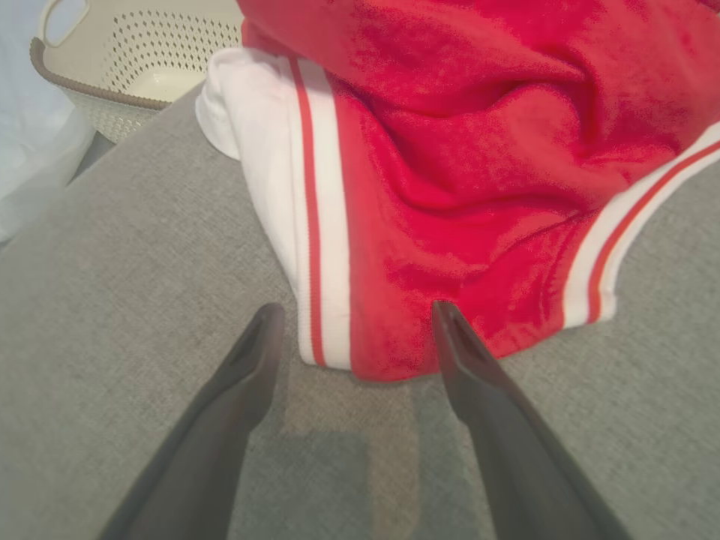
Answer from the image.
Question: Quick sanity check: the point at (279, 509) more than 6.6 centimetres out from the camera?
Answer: yep

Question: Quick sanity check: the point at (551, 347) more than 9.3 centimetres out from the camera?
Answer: yep

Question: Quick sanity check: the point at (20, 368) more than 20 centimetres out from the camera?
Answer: nope

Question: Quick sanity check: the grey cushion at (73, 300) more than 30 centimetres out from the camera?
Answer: nope

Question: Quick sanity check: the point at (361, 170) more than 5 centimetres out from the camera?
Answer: yep

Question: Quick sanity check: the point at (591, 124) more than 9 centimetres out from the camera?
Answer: yep

